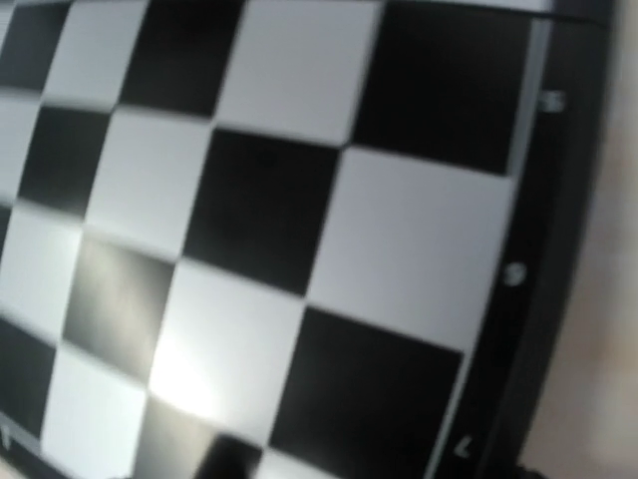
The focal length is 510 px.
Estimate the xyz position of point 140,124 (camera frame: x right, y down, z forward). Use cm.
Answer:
(-4.2, -2.8, 11.7)

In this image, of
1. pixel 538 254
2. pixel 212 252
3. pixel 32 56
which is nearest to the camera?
pixel 538 254

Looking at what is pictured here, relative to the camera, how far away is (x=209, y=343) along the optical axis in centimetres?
10.6

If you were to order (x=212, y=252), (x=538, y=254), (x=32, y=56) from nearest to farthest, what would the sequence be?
(x=538, y=254), (x=212, y=252), (x=32, y=56)

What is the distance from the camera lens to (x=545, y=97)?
87 mm

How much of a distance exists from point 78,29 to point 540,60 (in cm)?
11.9

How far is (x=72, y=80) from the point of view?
12.8cm

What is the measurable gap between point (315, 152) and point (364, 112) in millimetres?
12

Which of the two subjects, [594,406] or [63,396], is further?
[63,396]

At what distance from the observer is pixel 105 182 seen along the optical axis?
0.396ft

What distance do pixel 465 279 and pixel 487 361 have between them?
0.050ft

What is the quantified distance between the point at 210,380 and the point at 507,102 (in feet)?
0.267

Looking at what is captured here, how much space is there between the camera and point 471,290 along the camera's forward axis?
87 millimetres

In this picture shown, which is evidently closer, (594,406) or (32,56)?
(594,406)

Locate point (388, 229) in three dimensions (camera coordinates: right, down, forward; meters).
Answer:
(0.014, -0.002, 0.093)

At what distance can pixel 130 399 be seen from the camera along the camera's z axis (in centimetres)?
11.3

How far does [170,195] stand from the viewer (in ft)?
0.370

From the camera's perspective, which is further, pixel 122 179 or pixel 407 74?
pixel 122 179

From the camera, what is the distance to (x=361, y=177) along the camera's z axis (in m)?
0.096

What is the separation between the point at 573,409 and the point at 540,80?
0.208 feet

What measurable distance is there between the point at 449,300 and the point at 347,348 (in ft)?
0.069

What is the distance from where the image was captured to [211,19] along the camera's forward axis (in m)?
0.114

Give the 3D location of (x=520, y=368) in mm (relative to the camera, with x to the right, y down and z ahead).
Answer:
(38, 23, 87)
